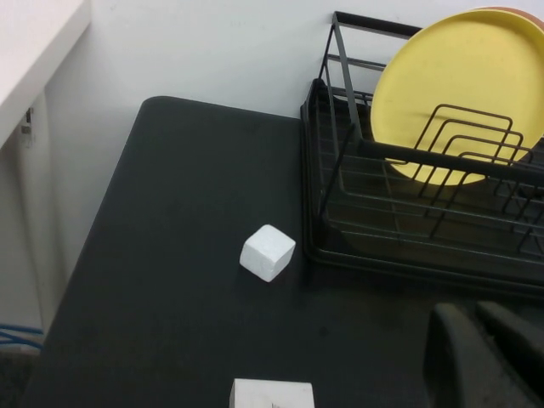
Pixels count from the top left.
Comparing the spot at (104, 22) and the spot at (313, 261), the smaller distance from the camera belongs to the spot at (313, 261).
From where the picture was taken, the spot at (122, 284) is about 43 cm away.
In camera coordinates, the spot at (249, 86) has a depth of 68 cm.
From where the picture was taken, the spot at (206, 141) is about 62 cm away.
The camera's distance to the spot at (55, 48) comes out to 53 cm.
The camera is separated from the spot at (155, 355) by 38 cm.
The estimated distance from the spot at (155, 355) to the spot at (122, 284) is 7 cm.
